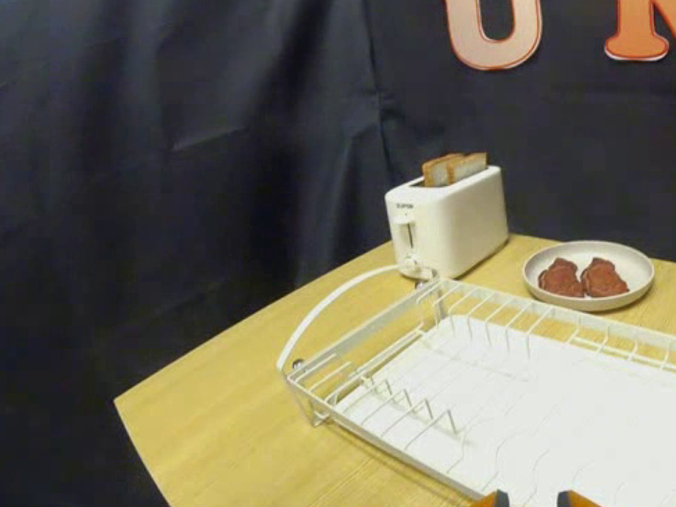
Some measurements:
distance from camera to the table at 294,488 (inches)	14.3
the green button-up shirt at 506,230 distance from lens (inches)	no green button-up shirt visible
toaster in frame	yes
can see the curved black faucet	no
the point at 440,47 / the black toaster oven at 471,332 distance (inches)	no black toaster oven in view
